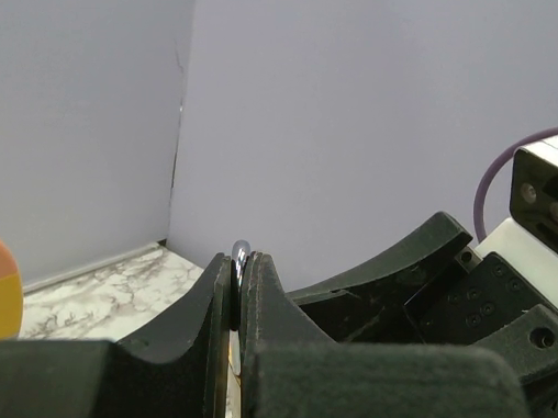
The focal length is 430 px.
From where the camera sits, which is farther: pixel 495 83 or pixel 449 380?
pixel 495 83

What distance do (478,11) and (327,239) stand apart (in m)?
0.42

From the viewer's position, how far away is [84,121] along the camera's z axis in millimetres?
730

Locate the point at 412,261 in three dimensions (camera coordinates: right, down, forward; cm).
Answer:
(6.1, 2.4, 20.0)

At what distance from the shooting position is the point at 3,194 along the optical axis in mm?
655

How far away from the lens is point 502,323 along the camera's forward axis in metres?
0.18

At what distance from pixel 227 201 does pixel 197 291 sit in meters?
0.80

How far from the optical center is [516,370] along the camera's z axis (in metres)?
0.15

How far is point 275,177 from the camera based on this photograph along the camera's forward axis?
830 millimetres

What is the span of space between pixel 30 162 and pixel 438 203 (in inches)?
25.65

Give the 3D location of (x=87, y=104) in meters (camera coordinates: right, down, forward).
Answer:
(-0.330, -0.179, 0.726)

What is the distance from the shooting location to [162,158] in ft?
3.02

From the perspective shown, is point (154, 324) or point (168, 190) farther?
point (168, 190)

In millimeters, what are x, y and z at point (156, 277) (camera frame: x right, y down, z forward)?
(-242, 134, 840)

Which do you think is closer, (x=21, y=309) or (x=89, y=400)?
(x=89, y=400)

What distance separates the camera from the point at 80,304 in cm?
71.1

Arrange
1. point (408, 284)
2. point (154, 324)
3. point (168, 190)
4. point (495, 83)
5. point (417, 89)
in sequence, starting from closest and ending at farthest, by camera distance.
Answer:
1. point (154, 324)
2. point (408, 284)
3. point (495, 83)
4. point (417, 89)
5. point (168, 190)

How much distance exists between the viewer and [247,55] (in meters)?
0.81

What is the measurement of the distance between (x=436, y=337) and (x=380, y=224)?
544 mm

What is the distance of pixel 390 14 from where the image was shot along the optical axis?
2.176 feet

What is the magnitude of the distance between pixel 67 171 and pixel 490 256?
71.8 centimetres

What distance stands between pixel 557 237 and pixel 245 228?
2.399ft

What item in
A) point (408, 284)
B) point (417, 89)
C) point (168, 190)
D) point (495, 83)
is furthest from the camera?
point (168, 190)
